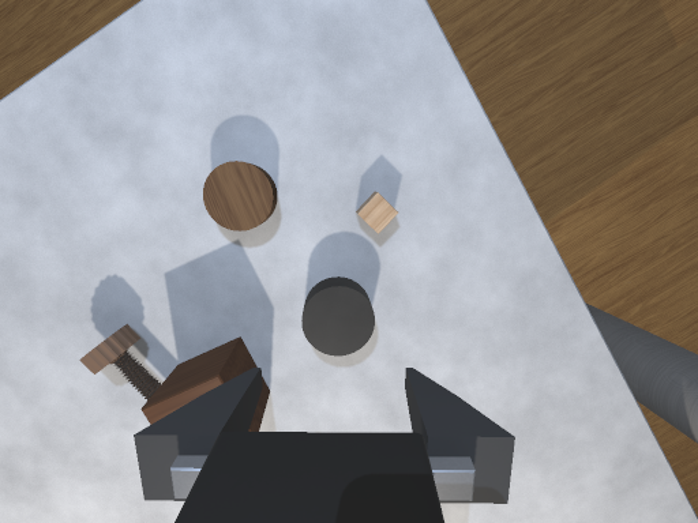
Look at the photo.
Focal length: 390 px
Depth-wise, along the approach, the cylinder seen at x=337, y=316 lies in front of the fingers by 0.12 m.
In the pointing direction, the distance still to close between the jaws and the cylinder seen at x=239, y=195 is 0.12 m.
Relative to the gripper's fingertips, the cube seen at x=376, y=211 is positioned 0.02 m right, 0.05 m up and 0.13 m forward.
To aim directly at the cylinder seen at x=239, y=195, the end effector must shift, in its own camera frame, up.
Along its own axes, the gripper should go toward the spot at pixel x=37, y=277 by 0.23 m left and 0.00 m up.
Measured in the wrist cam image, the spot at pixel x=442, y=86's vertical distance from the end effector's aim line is 0.14 m up.
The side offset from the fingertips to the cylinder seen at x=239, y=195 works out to 0.07 m left.
